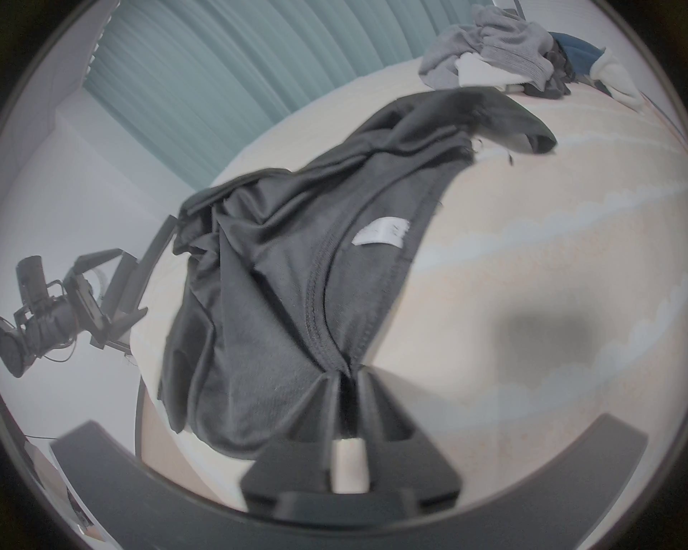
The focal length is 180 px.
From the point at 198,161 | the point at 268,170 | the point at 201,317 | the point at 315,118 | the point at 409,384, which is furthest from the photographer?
the point at 198,161

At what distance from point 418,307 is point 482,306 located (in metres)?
0.030

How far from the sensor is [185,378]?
0.415 feet

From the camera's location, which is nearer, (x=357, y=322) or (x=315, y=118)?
(x=357, y=322)

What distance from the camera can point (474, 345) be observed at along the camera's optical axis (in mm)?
65

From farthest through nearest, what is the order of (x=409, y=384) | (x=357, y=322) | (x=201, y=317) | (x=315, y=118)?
(x=315, y=118) → (x=201, y=317) → (x=357, y=322) → (x=409, y=384)

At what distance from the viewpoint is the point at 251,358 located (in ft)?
0.354

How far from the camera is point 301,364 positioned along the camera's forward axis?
0.315 feet

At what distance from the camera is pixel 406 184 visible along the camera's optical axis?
0.396ft

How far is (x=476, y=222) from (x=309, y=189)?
135 millimetres

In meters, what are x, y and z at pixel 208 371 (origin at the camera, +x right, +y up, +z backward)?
(-0.116, -0.082, -0.127)

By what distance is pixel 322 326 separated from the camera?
0.102 metres

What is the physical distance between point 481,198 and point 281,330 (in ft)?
0.485

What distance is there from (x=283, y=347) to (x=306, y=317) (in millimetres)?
23

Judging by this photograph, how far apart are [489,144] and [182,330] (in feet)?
1.072

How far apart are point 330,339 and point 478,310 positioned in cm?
7.3

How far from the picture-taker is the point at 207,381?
4.80 inches

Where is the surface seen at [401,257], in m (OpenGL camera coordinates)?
(0.031, 0.010, -0.098)

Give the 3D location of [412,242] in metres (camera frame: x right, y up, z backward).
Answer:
(0.039, 0.019, -0.100)

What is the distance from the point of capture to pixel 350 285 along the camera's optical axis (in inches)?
4.15

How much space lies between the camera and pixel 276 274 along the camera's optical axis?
134 millimetres

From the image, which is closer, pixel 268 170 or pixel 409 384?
pixel 409 384
